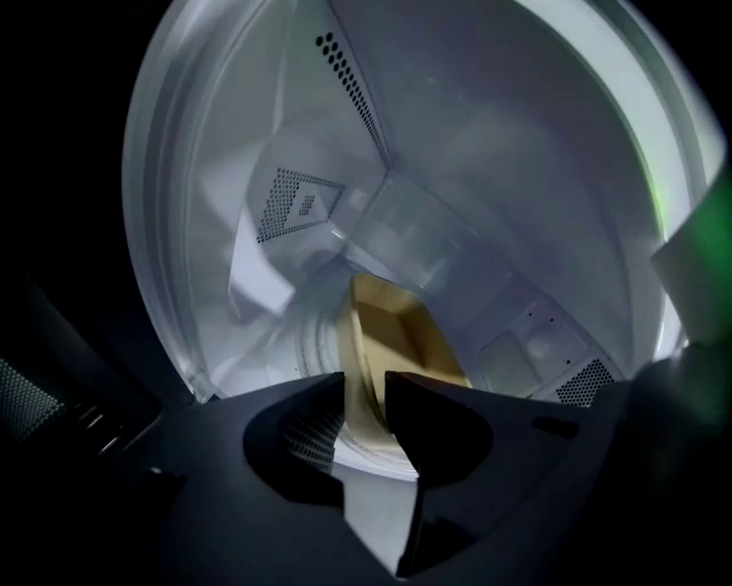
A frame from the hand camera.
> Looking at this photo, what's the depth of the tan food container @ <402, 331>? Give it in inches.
About 7.3 in
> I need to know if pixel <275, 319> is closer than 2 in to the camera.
No
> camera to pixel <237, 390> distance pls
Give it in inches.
About 3.6 in
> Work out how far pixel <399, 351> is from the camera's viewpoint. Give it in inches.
About 6.3 in
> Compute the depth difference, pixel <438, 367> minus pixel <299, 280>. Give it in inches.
About -1.3 in
